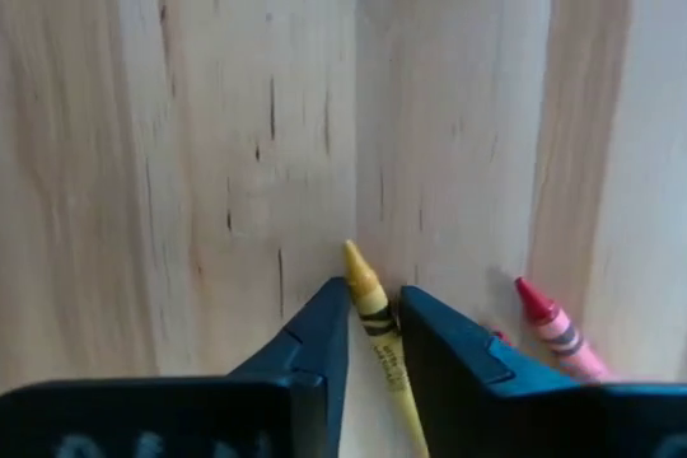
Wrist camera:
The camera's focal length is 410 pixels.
Under 8.8 centimetres from my fingertips to the red crayon at pixel [548, 322]?
A: No B: Yes
B
Measure the gap from the fingertips to the yellow crayon at pixel [377, 333].
1.1 centimetres
